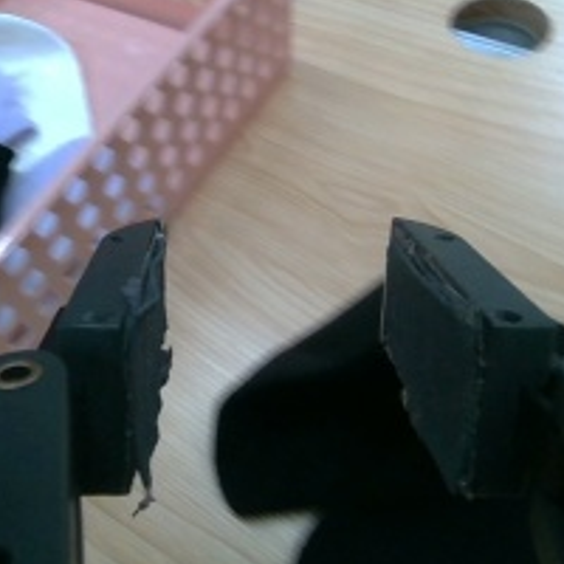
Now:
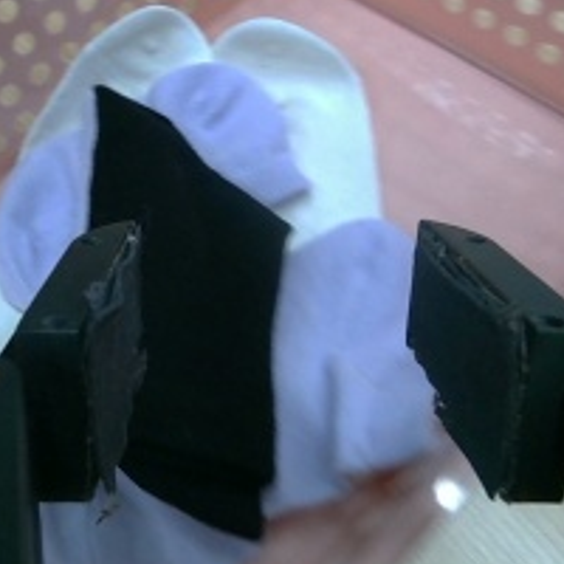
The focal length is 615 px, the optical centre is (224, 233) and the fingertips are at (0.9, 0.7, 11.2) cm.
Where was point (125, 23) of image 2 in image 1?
out of view
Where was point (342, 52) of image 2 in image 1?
[54, 30]
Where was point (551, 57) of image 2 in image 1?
[199, 2]
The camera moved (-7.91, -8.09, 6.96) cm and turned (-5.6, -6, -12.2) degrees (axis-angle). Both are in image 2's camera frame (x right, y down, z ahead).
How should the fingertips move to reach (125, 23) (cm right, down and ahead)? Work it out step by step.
Same point in image 1: out of view, so can't triangulate
Estimated depth ≈ 25.2 cm
Right of the camera = (x − centre x) × depth ÷ focal length = (125 − 224) × 25.2 ÷ 615 = -4.1 cm
Down from the camera = (y − centre y) × depth ÷ focal length = (23 − 233) × 25.2 ÷ 615 = -8.6 cm
From the fingertips = (right, down, depth) − fingertips = (-4.1, -8.6, 25.2) − (0.9, 0.7, 11.2) = (-5.0, -9.3, 14.0) cm
Is that point where the fingertips would close? no
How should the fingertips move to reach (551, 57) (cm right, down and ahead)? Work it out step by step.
Same point in image 1: (199, 2)
Lens distortion: small
Without the rotation = (199, 2) rotated by (5.6, 6, 12.2) degrees = (322, -64)
Shift in x = 322 − 551 = -229 px
Pixels from centre = 322 − 224 = 98 px
Depth = (focal length × move right − pixels from centre × move ahead) ÷ shift = (615 × (-7.91) − 98 × 6.96) ÷ (-229) = (-4864.65 − 682.08) ÷ (-229) = -5546.73 ÷ (-229) = 24.2 cm
Right of the camera ≈ 13.0 cm
Down from the camera ≈ -7.0 cm
From the fingertips = (right, down, depth) − fingertips = (13.0, -7.0, 24.2) − (0.9, 0.7, 11.2) = (12.1, -7.7, 13.0) cm
Is that point where the fingertips would close? no
